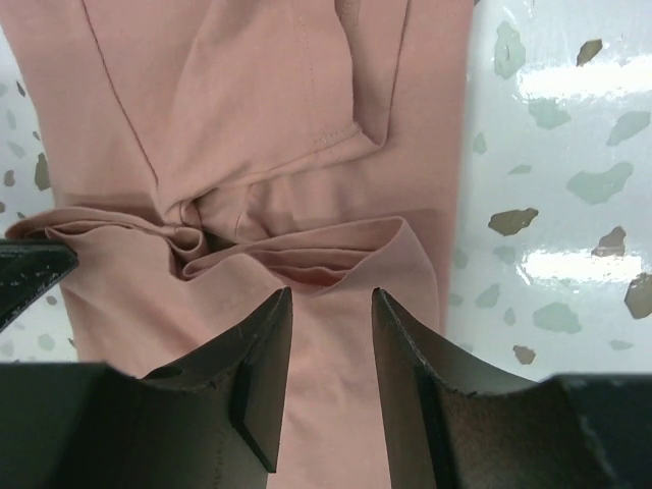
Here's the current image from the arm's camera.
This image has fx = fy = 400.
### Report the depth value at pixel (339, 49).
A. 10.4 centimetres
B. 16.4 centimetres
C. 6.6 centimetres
B

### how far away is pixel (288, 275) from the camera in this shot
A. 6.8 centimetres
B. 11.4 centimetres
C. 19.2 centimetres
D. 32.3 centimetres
C

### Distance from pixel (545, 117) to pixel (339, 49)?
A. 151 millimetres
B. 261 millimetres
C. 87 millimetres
C

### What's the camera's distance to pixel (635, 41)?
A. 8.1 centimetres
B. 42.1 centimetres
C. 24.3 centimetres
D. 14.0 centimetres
D

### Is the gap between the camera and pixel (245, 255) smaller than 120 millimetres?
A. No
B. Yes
A

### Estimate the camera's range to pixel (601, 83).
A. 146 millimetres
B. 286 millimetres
A

